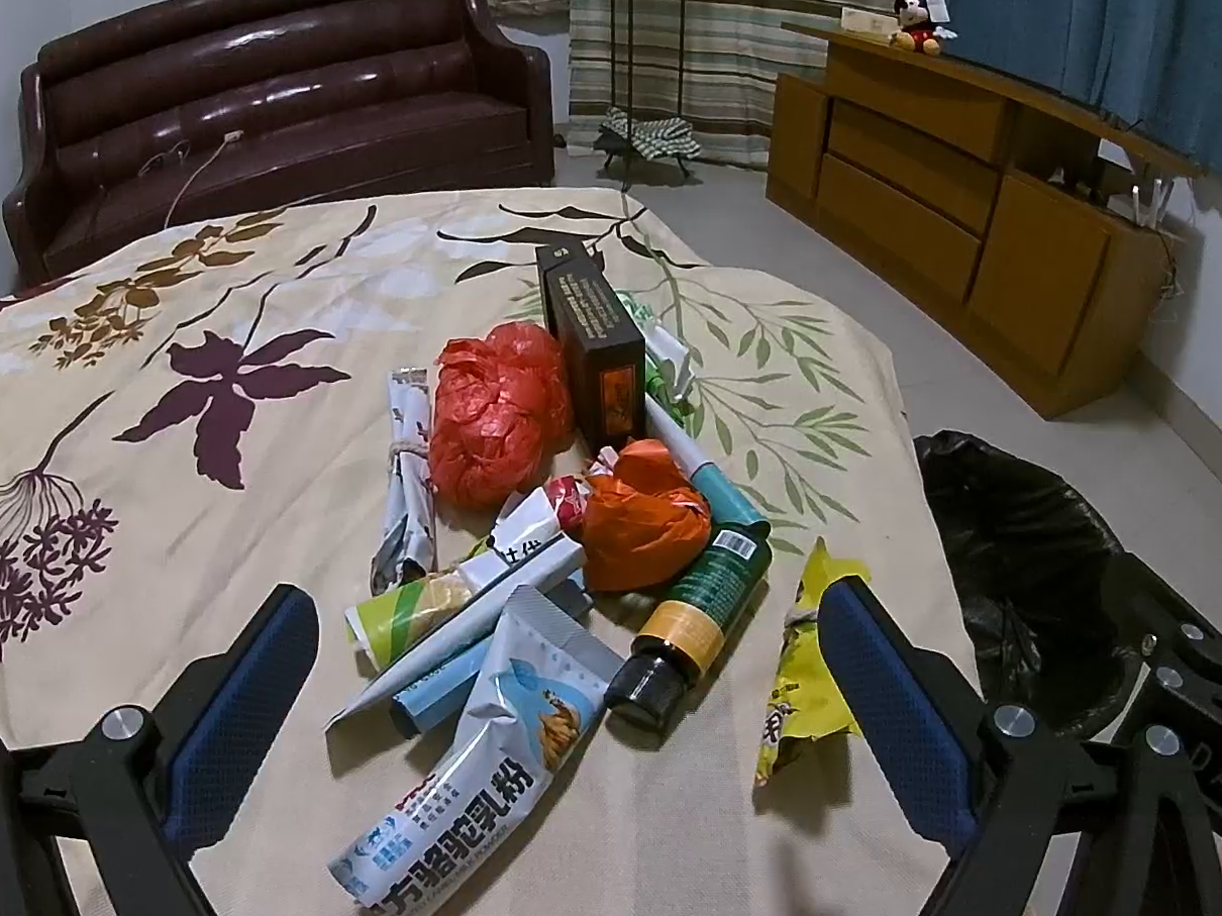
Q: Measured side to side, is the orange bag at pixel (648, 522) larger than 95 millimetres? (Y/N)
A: N
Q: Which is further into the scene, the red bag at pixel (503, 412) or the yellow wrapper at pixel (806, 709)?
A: the red bag
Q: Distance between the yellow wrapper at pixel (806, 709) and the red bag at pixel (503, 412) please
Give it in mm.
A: 134 millimetres
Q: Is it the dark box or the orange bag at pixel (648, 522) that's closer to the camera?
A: the orange bag
